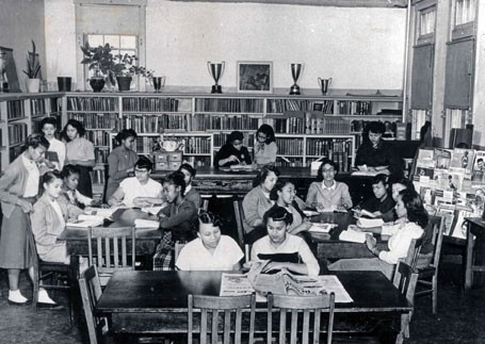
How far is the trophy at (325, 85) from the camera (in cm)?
1045.3
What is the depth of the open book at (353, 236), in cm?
492.6
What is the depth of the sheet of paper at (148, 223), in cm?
522.3
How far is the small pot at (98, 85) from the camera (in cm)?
1009.0
